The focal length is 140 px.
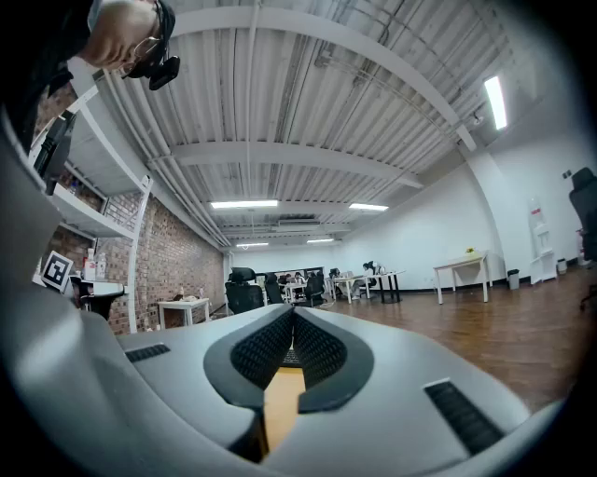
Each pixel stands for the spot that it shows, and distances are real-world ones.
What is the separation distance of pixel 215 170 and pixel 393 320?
3.95 metres

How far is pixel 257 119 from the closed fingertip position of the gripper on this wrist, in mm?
2084

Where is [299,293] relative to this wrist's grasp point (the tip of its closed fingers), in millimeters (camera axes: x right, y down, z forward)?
(147, 2001, 4944)

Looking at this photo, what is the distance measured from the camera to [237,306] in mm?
1186

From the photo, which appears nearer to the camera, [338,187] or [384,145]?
[384,145]

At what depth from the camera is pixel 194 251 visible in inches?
117.06

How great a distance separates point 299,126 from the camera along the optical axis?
5.252 feet

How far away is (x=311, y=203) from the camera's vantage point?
11.562 feet

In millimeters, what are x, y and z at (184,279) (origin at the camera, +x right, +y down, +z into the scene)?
(-2265, 853, 2363)

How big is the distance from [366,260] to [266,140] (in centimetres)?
455.0

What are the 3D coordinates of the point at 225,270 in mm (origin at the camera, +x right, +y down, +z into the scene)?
(-2796, 1294, 5167)

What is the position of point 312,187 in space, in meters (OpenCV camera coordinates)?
(0.352, -1.115, 3.014)

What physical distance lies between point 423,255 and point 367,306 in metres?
1.89

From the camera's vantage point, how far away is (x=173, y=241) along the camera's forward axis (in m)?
2.12

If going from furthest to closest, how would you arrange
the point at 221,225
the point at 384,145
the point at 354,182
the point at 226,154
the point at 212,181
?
the point at 221,225 > the point at 354,182 > the point at 212,181 > the point at 384,145 > the point at 226,154

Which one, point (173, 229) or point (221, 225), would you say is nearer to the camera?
point (173, 229)

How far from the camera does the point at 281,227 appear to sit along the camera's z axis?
163.94 inches

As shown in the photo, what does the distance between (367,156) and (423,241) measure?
246.1cm

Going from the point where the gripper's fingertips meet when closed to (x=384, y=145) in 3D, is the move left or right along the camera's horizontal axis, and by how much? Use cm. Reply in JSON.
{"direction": "right", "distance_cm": 152.9}

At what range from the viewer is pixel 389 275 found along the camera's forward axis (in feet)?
9.40

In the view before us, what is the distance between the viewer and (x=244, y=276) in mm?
1472

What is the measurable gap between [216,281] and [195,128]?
4.50 metres

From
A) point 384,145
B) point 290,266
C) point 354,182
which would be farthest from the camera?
point 290,266

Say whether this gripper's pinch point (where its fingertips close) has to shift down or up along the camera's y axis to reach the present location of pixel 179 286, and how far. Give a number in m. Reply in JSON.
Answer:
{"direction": "down", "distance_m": 0.873}

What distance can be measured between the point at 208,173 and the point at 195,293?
264.7 cm

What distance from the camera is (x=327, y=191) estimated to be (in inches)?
126.76
